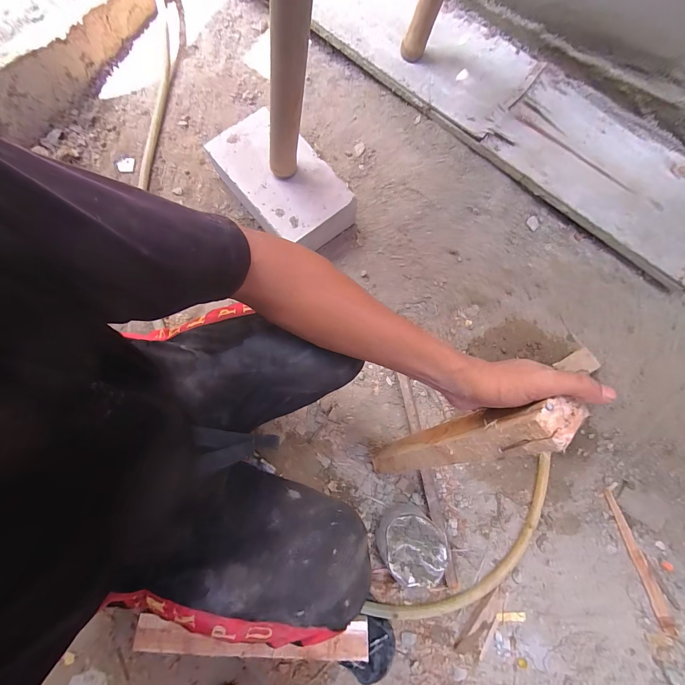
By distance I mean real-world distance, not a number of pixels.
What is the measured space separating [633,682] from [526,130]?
120.6cm

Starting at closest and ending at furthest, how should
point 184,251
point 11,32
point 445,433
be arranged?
point 184,251 → point 445,433 → point 11,32

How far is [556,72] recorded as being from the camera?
82.0 cm

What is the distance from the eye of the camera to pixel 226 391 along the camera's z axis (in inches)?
15.39

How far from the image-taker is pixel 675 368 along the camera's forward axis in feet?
2.468

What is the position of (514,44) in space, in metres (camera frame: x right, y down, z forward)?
(0.454, -0.787, 0.833)

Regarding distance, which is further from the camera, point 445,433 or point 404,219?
point 404,219

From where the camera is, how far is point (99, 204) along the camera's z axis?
20.0cm

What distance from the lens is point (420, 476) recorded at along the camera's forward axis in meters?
0.676

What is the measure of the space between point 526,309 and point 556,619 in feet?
2.133

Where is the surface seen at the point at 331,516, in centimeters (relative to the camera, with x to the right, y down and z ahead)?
(-1.2, 18.3, 33.2)

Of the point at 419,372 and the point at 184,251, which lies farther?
the point at 419,372

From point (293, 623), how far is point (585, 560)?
0.673 metres

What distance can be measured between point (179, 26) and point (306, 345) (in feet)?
3.647

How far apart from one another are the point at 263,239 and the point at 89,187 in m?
0.129

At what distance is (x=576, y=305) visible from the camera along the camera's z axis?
0.789 metres

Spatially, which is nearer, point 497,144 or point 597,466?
point 597,466

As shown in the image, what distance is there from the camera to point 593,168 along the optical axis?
783mm

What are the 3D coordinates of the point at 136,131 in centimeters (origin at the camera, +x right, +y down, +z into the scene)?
(-57.1, -58.4, 87.4)

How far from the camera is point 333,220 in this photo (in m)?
0.736

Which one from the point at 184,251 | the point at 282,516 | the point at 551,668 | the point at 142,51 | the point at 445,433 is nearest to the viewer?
the point at 184,251

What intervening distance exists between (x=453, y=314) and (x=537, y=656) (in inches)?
27.38

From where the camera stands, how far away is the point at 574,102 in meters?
0.818
